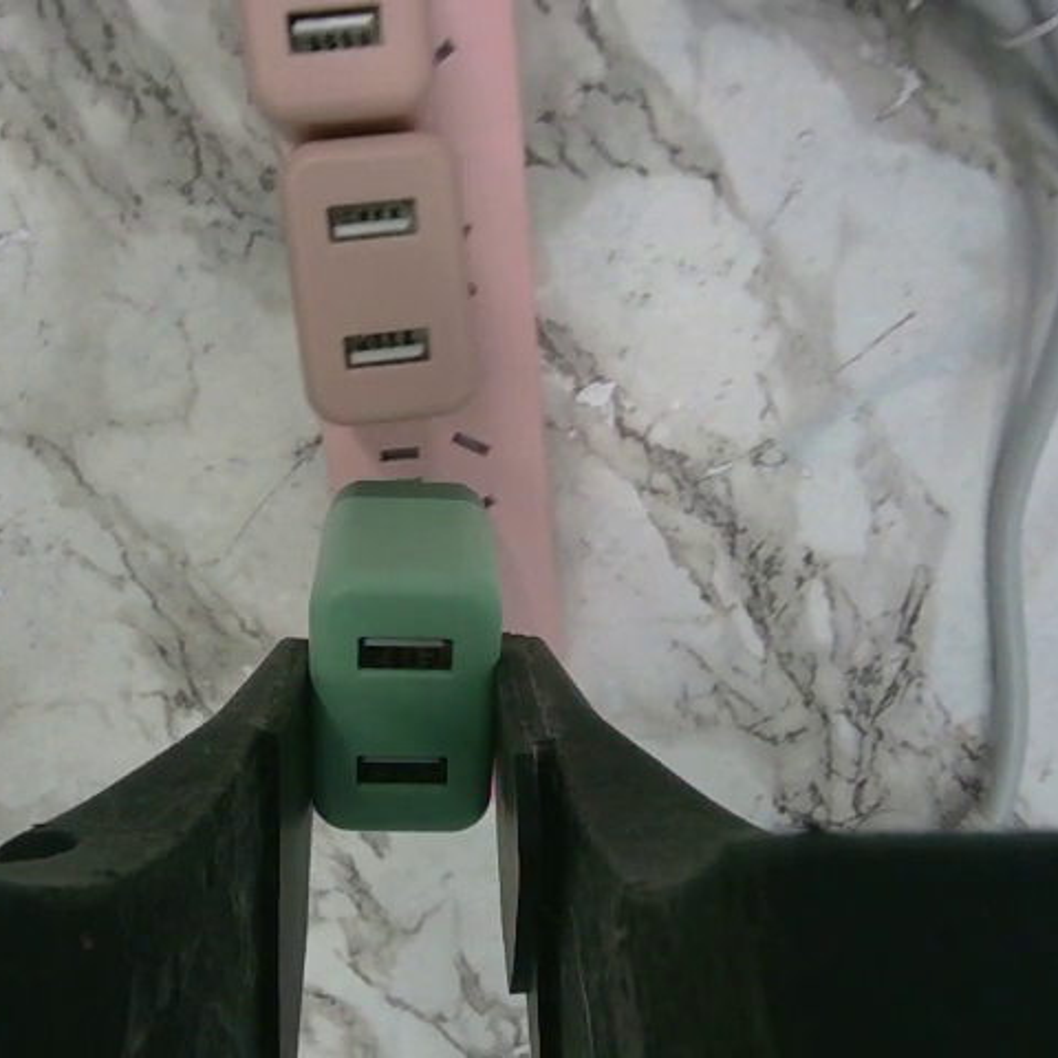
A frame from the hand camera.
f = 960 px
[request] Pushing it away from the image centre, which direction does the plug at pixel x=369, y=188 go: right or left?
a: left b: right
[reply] a
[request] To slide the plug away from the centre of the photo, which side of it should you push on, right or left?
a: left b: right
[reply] b
